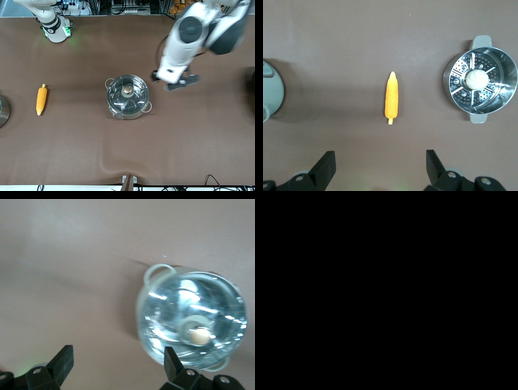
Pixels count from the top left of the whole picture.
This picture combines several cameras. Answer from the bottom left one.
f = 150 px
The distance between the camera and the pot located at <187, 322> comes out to 309 mm.
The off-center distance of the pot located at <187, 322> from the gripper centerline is 128 mm to the right.
